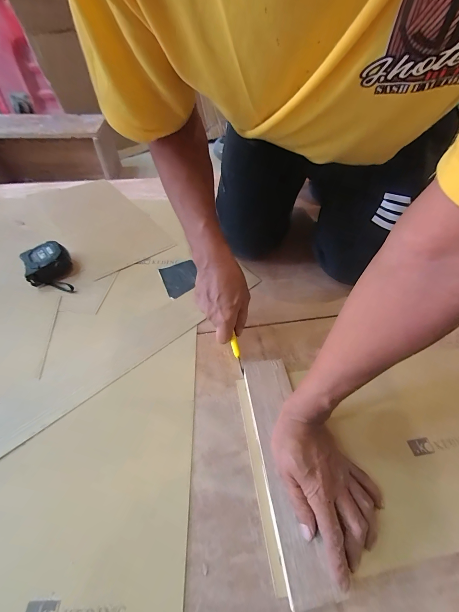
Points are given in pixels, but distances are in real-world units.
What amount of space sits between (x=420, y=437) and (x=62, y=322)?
0.599 meters

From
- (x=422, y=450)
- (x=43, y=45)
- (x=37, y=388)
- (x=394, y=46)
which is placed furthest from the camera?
(x=43, y=45)

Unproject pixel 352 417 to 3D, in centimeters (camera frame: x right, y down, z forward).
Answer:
(18.0, 16.3, 37.9)

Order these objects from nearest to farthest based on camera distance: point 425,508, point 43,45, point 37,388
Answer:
point 425,508, point 37,388, point 43,45

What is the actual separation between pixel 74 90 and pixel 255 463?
1771 millimetres

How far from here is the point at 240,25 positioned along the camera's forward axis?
172 millimetres

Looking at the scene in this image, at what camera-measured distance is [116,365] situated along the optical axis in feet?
1.362

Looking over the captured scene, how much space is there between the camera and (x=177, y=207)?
0.364 meters

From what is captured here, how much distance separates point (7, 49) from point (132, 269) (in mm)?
1585

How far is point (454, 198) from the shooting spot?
15.6cm

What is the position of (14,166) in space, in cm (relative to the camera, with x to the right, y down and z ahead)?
(-93.7, -60.7, 113.0)

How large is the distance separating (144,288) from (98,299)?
8.8 cm

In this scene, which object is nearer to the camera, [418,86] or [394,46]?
[394,46]

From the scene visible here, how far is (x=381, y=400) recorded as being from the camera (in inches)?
15.73

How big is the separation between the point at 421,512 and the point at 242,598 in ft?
0.736

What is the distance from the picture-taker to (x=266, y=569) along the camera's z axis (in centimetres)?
27.1

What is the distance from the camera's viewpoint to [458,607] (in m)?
0.262

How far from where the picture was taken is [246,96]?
23.1 cm

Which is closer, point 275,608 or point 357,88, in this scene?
point 357,88

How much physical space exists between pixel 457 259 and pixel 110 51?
339mm

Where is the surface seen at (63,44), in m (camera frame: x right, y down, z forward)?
(-0.754, -1.191, 1.178)

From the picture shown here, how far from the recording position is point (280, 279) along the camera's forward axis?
551mm

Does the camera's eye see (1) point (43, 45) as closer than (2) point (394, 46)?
No
